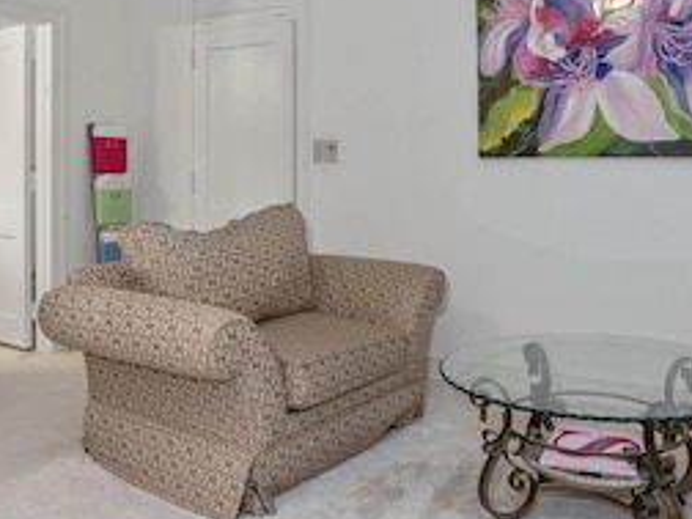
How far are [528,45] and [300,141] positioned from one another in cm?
150

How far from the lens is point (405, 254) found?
177 inches

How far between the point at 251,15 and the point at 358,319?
7.41ft

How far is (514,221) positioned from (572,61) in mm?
842

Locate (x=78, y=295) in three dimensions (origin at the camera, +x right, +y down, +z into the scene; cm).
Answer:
(-97, 11, 304)

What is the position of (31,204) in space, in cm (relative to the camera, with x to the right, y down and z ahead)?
(-194, -36, 510)

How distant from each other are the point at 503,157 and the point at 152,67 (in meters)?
2.59

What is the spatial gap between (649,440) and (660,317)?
4.58ft

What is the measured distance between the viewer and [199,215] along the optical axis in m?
5.33

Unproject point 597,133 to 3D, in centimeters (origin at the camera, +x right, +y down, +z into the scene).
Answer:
(119, -61, 379)

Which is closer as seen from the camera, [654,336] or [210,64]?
[654,336]

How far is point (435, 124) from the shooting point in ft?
14.1

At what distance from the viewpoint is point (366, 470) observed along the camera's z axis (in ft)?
10.5

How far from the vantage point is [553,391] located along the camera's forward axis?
2.79 m

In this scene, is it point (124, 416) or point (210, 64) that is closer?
point (124, 416)

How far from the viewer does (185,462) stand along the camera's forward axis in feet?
9.62

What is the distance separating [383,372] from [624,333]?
128cm

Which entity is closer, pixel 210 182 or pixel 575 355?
pixel 575 355

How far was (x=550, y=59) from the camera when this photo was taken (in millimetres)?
3873

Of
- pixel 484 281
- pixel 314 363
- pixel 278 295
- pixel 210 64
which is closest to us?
pixel 314 363

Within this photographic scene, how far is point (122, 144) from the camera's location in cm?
528

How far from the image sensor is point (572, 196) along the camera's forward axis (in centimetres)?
393

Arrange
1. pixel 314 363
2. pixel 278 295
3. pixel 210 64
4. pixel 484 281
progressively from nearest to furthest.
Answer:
pixel 314 363, pixel 278 295, pixel 484 281, pixel 210 64
